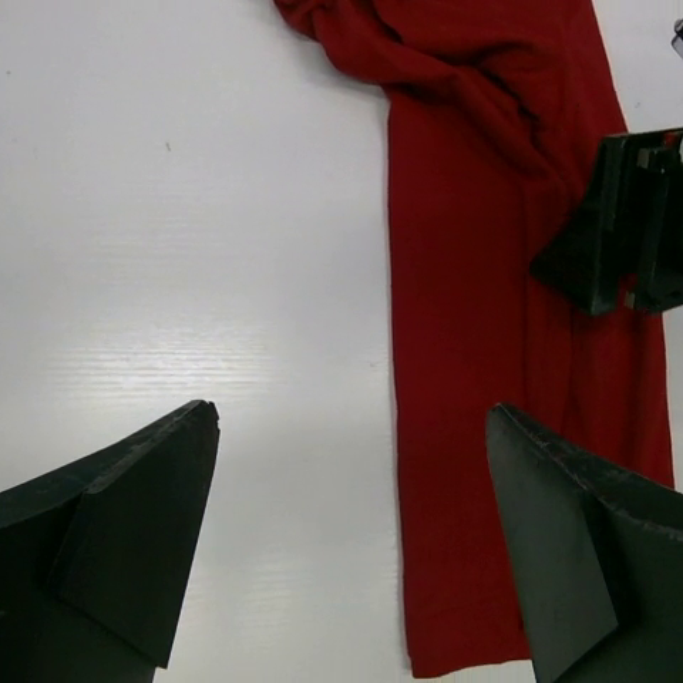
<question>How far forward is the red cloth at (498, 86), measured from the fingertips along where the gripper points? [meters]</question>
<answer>0.317 m</answer>
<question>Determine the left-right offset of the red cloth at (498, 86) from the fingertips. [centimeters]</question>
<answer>Right: 9.7 cm</answer>
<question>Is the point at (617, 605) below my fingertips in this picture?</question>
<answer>Yes</answer>
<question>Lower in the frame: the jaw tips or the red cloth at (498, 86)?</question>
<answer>The jaw tips</answer>
